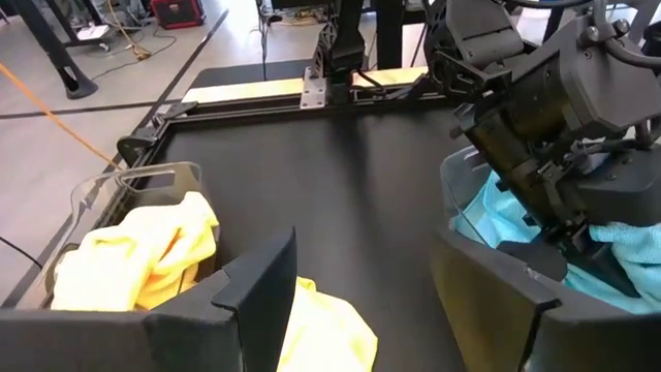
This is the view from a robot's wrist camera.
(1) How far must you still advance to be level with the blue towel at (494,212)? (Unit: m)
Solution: 0.245 metres
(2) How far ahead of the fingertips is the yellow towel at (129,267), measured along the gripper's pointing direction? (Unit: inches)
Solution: 7.3 inches
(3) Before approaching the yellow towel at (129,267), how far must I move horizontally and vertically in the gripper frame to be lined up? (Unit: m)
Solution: 0.213 metres to the left, then 0.130 metres down
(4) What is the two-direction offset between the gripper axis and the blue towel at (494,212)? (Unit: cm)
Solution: 16.8 centimetres to the right, then 9.6 centimetres down
